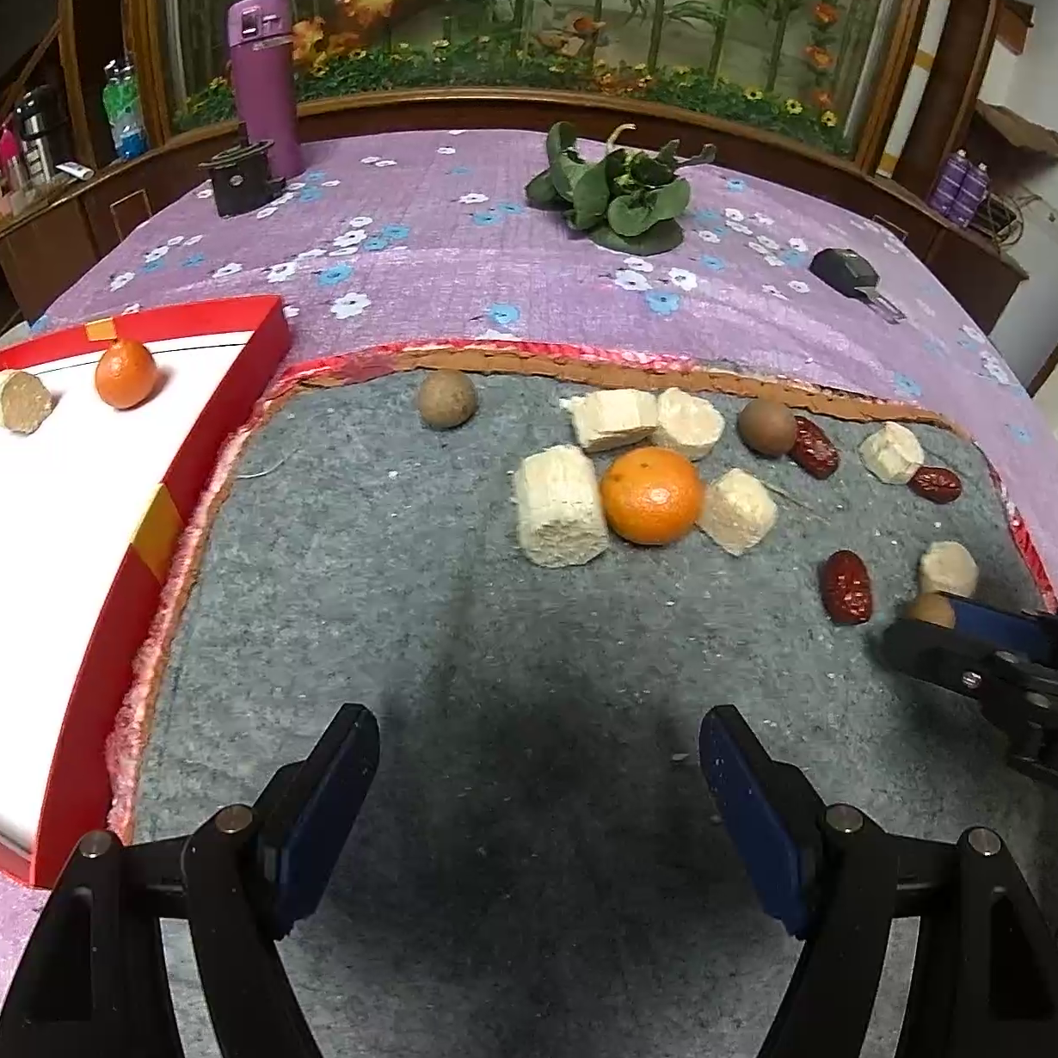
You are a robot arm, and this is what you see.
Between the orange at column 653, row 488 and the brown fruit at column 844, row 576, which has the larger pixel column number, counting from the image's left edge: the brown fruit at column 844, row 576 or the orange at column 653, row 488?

the brown fruit

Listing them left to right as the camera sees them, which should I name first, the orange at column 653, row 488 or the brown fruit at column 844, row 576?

the orange

